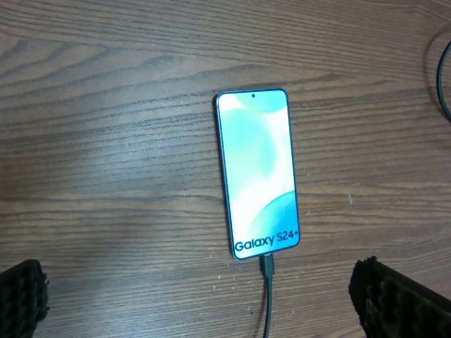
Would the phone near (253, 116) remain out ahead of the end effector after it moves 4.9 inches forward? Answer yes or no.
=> yes
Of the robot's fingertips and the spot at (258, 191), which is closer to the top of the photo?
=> the spot at (258, 191)
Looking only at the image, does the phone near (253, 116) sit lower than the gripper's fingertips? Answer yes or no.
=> no
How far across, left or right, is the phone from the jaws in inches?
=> right by 2.2
